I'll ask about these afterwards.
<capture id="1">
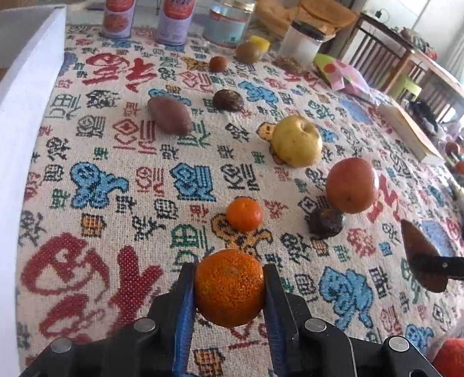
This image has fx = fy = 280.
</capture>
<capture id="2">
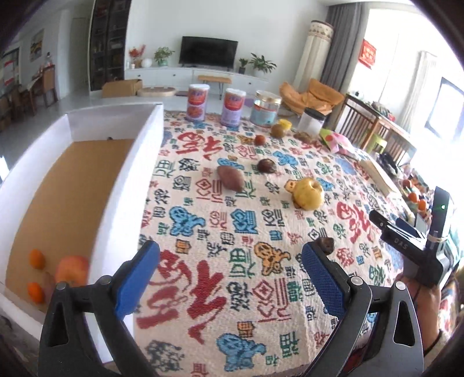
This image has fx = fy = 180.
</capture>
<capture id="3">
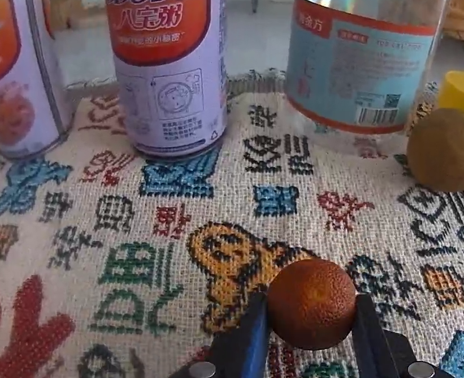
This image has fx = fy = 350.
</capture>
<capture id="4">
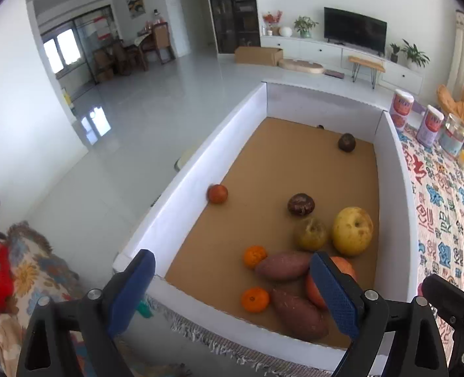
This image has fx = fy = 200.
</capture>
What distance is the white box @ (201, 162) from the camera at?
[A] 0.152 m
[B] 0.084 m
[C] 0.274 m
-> [C]
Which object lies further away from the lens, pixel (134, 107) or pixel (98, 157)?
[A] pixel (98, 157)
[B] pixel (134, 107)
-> [B]
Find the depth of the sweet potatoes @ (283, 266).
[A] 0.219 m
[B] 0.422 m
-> [A]
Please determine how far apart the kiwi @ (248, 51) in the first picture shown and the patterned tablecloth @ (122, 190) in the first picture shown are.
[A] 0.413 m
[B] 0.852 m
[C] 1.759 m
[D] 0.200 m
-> [A]
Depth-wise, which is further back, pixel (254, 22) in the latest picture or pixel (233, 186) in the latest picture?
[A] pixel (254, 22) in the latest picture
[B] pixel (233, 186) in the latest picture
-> [A]
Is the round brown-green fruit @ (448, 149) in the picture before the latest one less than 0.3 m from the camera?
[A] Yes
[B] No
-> [A]
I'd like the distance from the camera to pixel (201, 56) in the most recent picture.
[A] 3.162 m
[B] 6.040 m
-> [A]
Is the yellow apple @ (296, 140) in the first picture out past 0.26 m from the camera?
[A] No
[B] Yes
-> [B]
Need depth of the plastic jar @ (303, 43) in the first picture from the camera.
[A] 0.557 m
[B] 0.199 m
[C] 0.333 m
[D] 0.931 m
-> [A]
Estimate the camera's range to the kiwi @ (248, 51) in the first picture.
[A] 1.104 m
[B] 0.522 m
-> [B]
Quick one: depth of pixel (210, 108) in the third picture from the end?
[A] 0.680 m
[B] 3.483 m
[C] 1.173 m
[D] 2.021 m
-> [D]
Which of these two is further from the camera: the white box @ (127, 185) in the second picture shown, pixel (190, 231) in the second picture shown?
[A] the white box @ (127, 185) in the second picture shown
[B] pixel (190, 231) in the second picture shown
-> [B]
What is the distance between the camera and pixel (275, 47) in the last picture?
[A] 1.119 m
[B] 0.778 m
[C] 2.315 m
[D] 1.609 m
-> [C]
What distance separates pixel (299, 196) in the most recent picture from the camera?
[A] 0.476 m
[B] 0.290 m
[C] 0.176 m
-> [B]
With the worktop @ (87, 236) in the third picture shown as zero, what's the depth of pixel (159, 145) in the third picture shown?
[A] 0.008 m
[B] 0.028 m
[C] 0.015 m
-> [B]
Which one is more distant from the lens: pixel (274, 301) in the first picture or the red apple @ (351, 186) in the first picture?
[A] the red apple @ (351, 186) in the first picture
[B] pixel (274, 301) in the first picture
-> [A]
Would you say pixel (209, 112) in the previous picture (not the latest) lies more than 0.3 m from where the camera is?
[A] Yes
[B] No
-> [B]
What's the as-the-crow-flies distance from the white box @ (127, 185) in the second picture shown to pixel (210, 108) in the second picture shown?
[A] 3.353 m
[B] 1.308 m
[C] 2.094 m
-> [C]
